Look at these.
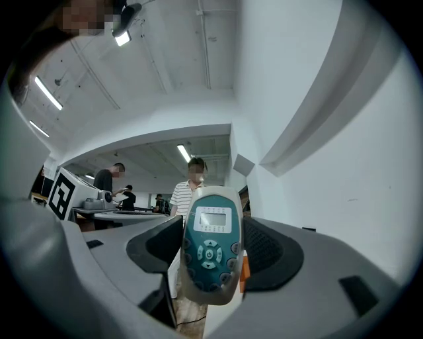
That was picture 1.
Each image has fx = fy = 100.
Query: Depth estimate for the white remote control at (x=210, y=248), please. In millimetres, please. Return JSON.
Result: {"estimate_mm": 70}
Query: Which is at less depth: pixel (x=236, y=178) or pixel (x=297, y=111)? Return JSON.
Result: {"estimate": "pixel (x=297, y=111)"}
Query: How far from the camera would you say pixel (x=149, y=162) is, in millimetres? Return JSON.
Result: {"estimate_mm": 4285}
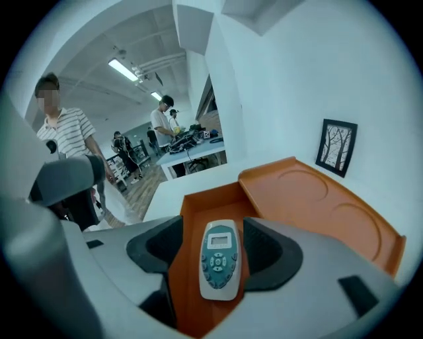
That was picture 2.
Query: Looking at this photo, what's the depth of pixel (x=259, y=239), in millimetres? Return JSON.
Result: {"estimate_mm": 61}
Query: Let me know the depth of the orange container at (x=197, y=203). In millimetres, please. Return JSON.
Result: {"estimate_mm": 208}
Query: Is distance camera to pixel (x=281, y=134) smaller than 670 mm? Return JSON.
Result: {"estimate": true}
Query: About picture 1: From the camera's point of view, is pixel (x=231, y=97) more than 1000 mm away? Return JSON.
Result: {"estimate": true}
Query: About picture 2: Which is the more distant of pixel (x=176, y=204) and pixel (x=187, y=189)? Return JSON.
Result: {"estimate": "pixel (x=187, y=189)"}
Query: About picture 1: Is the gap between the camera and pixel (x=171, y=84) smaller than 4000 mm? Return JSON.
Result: {"estimate": true}
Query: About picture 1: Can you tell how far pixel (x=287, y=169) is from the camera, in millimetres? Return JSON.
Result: {"estimate_mm": 676}
